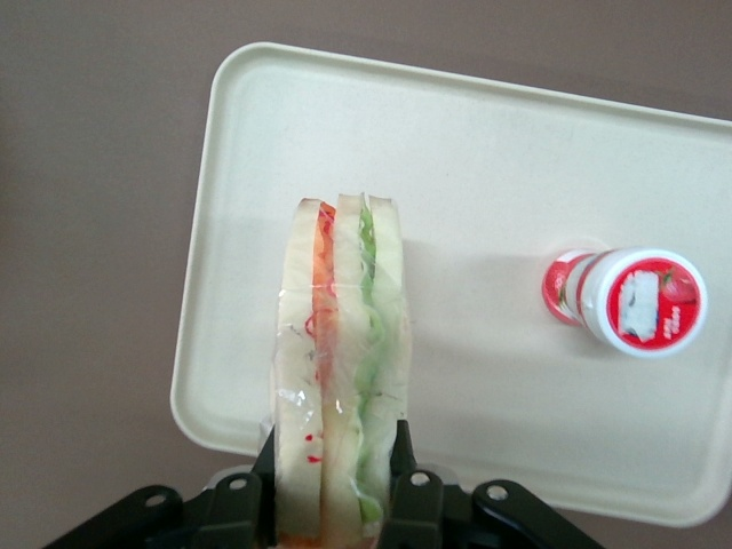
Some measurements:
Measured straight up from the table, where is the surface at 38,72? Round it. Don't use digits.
zero centimetres
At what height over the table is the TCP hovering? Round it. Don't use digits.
thirteen centimetres
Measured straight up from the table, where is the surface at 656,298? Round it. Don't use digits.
eight centimetres
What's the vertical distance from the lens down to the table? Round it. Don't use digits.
twenty-nine centimetres
